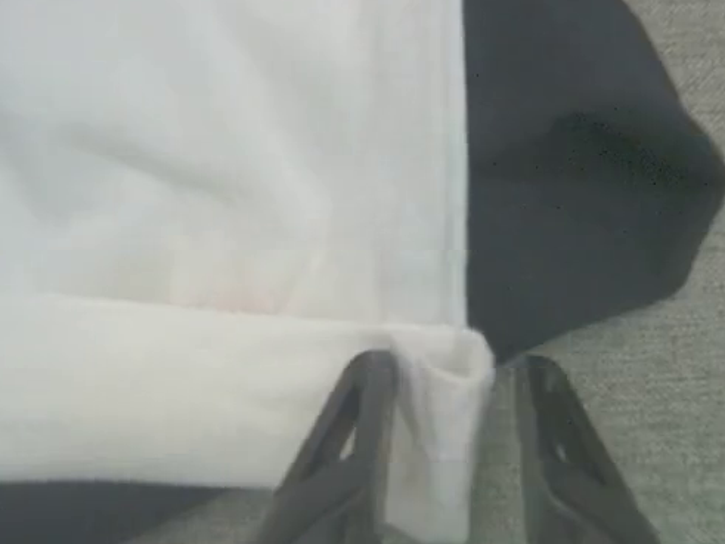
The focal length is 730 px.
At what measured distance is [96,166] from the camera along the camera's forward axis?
12.5cm

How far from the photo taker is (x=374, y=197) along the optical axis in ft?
0.362

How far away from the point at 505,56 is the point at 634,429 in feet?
0.190

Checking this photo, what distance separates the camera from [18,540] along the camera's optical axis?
0.384 ft

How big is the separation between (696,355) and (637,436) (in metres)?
0.015

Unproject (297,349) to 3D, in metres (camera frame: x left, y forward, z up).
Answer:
(0.009, 0.108, -0.012)

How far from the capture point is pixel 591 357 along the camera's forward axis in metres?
0.104

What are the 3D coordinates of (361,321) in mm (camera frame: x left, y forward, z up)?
(0, 107, -7)

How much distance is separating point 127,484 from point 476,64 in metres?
0.084

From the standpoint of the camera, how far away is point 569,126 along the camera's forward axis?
0.106m

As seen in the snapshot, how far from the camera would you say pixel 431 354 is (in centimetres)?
10.1

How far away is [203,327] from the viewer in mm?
113

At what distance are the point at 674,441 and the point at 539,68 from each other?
0.058 m

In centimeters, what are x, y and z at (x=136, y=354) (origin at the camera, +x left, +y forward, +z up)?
(3.5, 11.4, -1.3)

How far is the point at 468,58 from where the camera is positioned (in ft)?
0.355

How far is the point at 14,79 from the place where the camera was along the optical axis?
0.426ft
